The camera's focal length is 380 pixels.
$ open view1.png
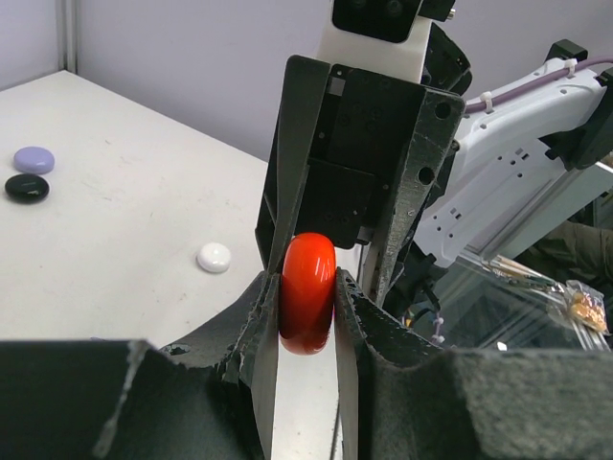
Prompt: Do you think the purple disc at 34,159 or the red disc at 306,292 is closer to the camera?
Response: the red disc

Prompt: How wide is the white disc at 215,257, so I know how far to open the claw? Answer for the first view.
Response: 50mm

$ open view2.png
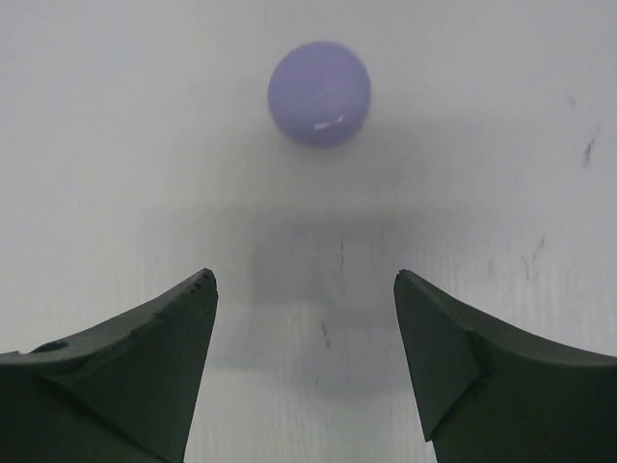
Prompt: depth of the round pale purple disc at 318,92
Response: 174mm

